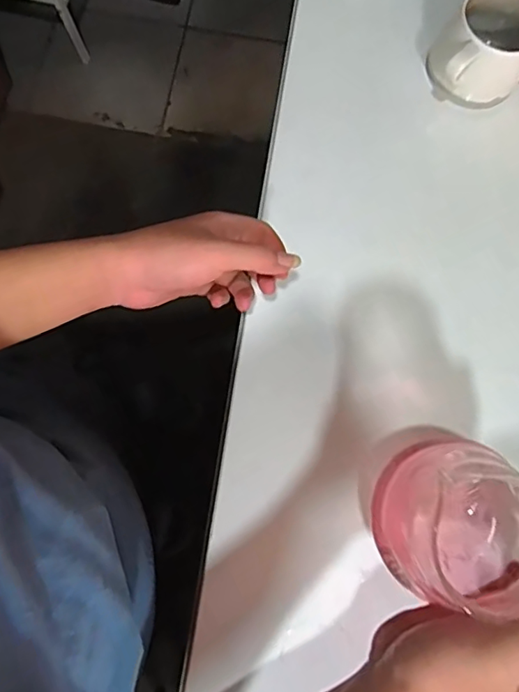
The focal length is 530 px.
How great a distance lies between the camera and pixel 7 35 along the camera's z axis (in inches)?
59.91

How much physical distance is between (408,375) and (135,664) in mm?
296

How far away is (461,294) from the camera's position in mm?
498

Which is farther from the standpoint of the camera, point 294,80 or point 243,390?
point 294,80

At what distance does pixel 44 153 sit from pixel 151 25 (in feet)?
1.773

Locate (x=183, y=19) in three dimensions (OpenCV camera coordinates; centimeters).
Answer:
(-24.1, -103.9, 159.7)

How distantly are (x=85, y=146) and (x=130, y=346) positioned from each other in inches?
44.74

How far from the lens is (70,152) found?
1516 mm

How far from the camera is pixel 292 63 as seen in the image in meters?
0.523

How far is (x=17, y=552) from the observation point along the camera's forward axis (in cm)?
26.6

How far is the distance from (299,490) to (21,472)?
22.8 cm

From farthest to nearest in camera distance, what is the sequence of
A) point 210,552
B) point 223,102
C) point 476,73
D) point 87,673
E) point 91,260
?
point 223,102 > point 476,73 > point 210,552 > point 91,260 > point 87,673

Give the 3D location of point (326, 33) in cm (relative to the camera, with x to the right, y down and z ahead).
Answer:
(6.9, -32.1, 52.2)

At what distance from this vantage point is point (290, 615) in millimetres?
429

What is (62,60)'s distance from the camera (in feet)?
5.000

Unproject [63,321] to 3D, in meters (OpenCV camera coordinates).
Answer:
(-0.138, -0.018, 0.370)

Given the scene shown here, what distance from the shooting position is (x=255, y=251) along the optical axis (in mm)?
365

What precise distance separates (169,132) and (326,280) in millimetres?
1245

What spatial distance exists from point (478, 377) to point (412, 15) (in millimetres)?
377

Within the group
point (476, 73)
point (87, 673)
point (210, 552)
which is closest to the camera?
point (87, 673)

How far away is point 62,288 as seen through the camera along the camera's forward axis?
347 mm

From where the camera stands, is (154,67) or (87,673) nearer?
(87,673)
